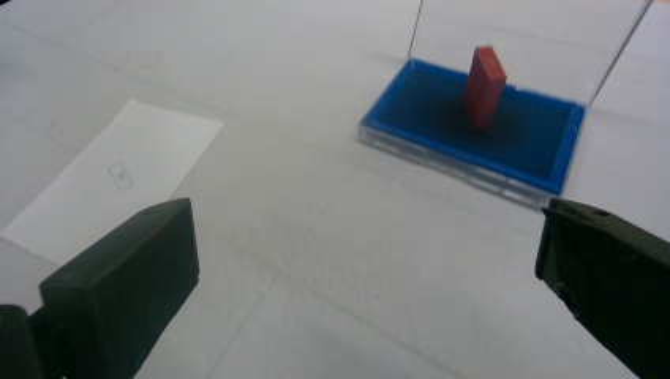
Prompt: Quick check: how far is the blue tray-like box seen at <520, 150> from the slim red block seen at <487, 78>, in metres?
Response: 0.052 metres.

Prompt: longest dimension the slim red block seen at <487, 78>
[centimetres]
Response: 4.8 centimetres.

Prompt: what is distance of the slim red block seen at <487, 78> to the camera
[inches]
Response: 8.3 inches.

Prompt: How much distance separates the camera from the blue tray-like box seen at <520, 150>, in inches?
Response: 8.7 inches.

